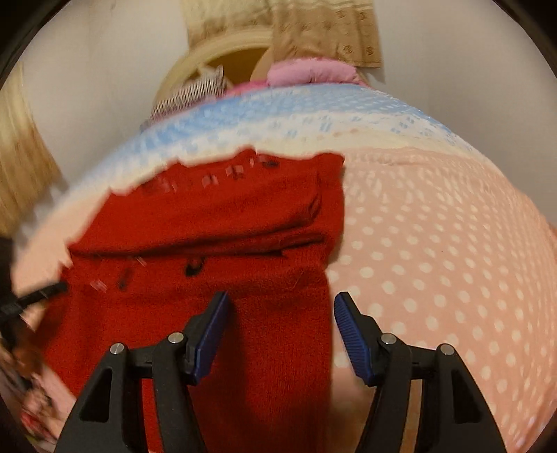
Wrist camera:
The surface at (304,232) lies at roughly 15.1 centimetres from the camera.
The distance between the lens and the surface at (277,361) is 9.8 centimetres.
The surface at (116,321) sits 12.7 centimetres from the camera.
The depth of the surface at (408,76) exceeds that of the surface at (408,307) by 104.2 centimetres.
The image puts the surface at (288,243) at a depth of 15.2 centimetres.
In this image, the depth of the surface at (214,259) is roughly 16.4 centimetres.
